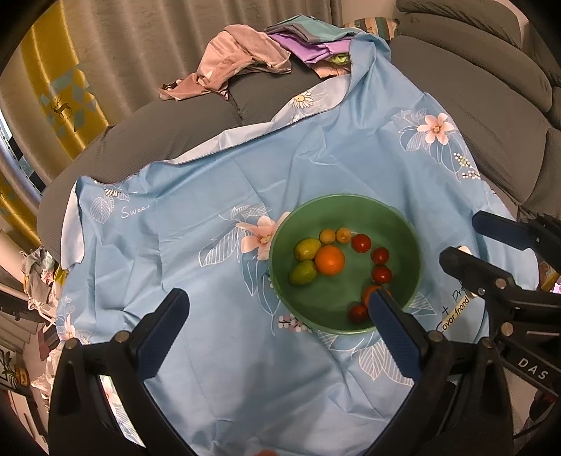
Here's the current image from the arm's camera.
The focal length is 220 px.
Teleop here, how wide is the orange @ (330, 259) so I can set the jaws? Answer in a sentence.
To fit around the orange @ (330, 259), the fingers should spread 4 cm.

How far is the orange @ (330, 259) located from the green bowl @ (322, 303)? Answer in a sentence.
The direct distance between the orange @ (330, 259) and the green bowl @ (322, 303) works out to 7 cm.

